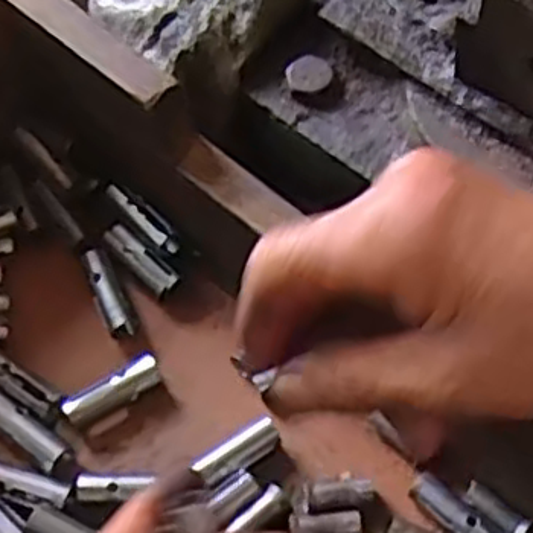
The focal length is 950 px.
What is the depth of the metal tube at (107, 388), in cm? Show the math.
Endpoints: (64, 417), (158, 362)
Real size ~ 4.0 cm
Size in pixels = sqrt((158 - 64)**2 + (417 - 362)**2) = 109 px
Distance from the camera = focal length * real size / size in pixels = 950 * 4.0 / 109 = 34.9 cm
